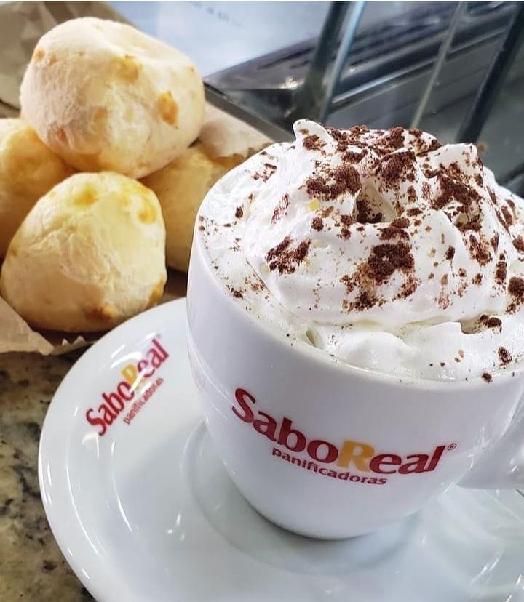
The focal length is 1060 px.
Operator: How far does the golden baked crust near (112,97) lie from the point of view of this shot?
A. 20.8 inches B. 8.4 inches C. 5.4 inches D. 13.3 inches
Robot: D. 13.3 inches
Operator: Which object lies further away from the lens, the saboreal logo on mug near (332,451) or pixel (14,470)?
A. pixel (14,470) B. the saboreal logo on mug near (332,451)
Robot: A. pixel (14,470)
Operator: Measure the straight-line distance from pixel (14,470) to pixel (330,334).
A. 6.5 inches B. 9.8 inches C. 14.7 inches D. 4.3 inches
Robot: D. 4.3 inches
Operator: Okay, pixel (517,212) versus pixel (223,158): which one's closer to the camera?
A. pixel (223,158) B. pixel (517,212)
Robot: B. pixel (517,212)
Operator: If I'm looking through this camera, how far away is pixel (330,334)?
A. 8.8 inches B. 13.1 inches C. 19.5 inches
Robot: A. 8.8 inches
